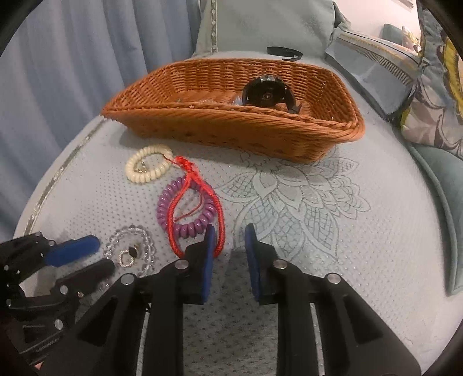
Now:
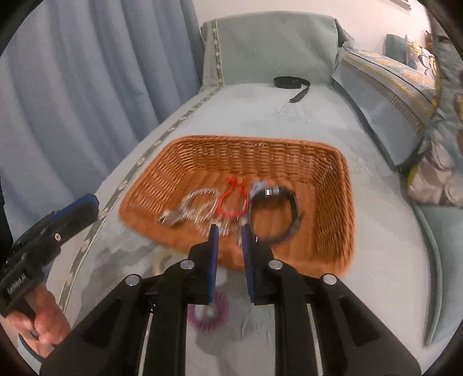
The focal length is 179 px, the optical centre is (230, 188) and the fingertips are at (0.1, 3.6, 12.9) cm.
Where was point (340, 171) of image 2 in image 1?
[336, 84]
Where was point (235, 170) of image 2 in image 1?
[227, 88]
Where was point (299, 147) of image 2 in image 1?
[291, 66]
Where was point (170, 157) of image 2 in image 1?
[162, 77]
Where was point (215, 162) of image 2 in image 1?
[206, 82]
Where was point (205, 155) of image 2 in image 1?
[197, 77]
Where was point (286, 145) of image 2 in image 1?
[279, 64]
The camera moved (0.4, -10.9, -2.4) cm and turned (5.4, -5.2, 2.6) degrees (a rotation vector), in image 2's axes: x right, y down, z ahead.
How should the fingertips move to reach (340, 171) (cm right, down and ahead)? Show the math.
Match in image 1: (336, 84)
Lens distortion: too large to triangulate
Depth by eye: about 19.3 cm
Right of the camera: about 13.8 cm
Down from the camera: about -2.1 cm
Offset = (right, down, depth) - fingertips = (13.8, -2.1, 19.3) - (0.1, 3.6, 12.9) = (13.7, -5.7, 6.4) cm
If I closed now, would that point be between the fingertips? no
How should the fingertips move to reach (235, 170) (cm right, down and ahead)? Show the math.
Match in image 1: (227, 88)
Lens distortion: too large to triangulate
Depth by eye: about 30.0 cm
Right of the camera = (x - centre x) * depth / focal length = (235 - 230) * 30.0 / 179 = 0.8 cm
Down from the camera = (y - centre y) * depth / focal length = (170 - 188) * 30.0 / 179 = -3.0 cm
Offset = (right, down, depth) - fingertips = (0.8, -3.0, 30.0) - (0.1, 3.6, 12.9) = (0.7, -6.6, 17.1) cm
If I closed now, would that point be between the fingertips? no
